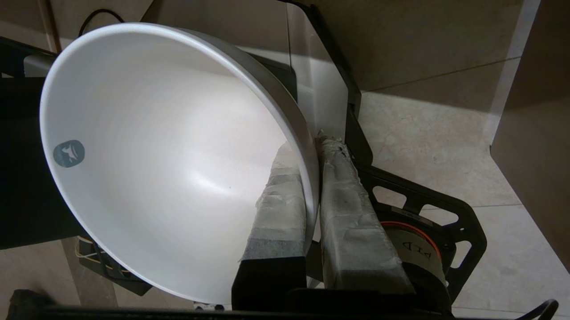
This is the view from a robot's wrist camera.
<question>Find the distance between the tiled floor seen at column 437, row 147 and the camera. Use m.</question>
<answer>Approximately 0.666 m.</answer>
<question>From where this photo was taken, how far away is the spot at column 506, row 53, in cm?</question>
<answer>Estimated at 54.7 cm.</answer>
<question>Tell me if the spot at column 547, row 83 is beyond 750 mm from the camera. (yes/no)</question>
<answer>No.</answer>
